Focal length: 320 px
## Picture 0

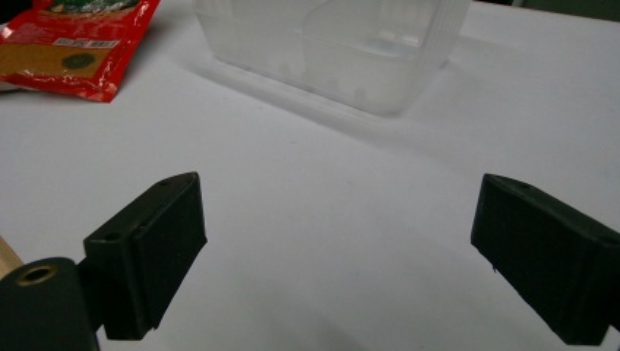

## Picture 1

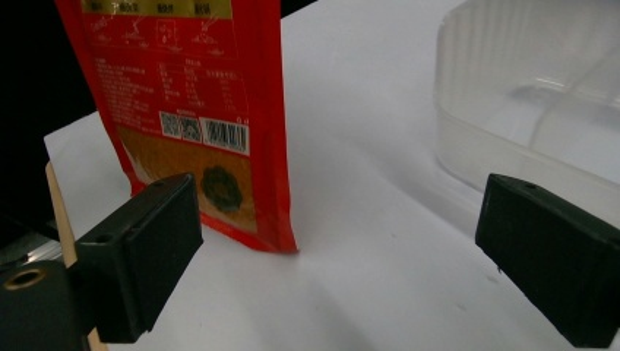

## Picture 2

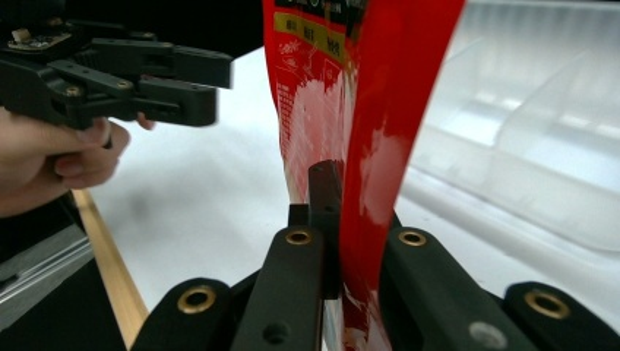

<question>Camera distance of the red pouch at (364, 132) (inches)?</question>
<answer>2.2in</answer>
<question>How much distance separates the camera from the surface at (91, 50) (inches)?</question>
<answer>7.8in</answer>
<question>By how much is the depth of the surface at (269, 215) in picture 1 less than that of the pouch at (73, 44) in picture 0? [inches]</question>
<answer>5.9in</answer>
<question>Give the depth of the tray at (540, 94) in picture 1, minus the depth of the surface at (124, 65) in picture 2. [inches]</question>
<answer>1.4in</answer>
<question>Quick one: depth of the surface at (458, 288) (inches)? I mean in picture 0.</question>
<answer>6.0in</answer>
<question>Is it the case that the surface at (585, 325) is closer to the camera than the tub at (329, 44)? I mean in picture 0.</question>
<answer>yes</answer>
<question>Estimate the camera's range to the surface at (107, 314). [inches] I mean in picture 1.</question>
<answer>2.5in</answer>
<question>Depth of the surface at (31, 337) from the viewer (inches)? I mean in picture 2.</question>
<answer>10.7in</answer>
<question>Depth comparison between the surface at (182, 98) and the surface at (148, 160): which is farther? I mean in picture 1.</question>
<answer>the surface at (148, 160)</answer>
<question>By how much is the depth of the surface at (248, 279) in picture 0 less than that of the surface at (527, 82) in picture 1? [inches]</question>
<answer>3.6in</answer>
